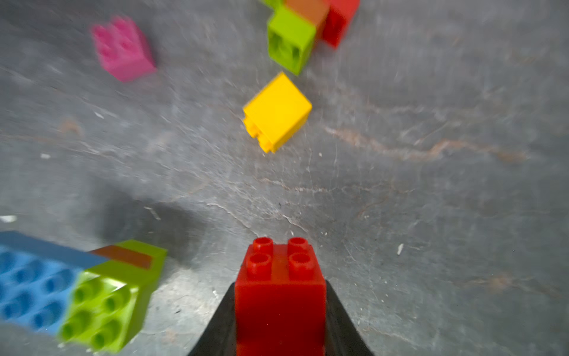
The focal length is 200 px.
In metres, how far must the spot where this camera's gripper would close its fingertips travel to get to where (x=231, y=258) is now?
0.078

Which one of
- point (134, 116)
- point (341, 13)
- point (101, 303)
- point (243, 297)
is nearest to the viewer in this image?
point (243, 297)

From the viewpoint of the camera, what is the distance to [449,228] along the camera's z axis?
16.8 cm

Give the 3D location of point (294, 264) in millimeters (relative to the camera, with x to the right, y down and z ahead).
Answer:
(6, 29, 72)

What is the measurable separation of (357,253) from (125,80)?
0.791 feet

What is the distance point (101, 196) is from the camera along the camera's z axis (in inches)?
6.46

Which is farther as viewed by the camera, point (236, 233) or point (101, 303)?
point (236, 233)

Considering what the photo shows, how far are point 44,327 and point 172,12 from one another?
225 millimetres

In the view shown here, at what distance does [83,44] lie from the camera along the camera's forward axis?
0.175 meters

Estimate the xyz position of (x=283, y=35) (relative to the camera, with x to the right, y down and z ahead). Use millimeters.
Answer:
(3, -96, 145)

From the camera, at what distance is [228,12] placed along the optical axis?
0.180m

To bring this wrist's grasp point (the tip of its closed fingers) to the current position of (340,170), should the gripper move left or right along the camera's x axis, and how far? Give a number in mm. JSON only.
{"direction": "right", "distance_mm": 53}

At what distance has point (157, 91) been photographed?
17.3 cm

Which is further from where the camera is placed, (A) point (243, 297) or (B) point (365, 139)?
(B) point (365, 139)

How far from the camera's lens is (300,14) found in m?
0.147

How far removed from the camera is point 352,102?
17.5cm

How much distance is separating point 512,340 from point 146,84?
0.364 m

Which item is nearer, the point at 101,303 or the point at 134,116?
the point at 101,303

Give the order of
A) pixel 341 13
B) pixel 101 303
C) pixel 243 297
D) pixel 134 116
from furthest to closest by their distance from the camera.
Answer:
pixel 134 116, pixel 341 13, pixel 101 303, pixel 243 297

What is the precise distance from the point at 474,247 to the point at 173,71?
294 millimetres

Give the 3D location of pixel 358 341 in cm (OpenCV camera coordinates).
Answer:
(2.4, 4.6, 6.0)

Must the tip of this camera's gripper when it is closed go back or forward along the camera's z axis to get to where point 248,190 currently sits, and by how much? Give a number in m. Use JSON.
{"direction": "forward", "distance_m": 0.072}

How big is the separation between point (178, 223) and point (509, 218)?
280 mm

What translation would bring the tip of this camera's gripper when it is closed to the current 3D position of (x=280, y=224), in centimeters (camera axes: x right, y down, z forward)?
(0.1, -1.4, 7.0)

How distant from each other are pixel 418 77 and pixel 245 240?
0.664ft

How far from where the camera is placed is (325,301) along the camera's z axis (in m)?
0.069

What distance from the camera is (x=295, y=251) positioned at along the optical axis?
0.087 meters
